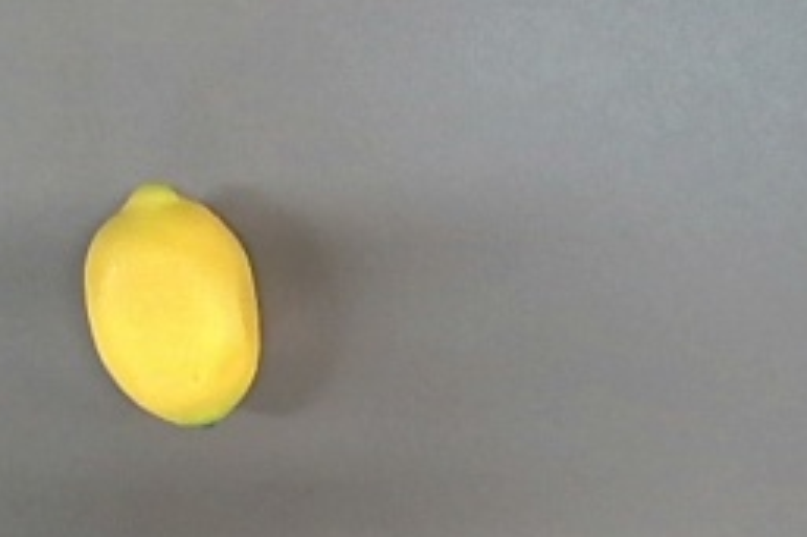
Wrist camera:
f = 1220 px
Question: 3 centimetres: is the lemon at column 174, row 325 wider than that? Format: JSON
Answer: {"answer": true}

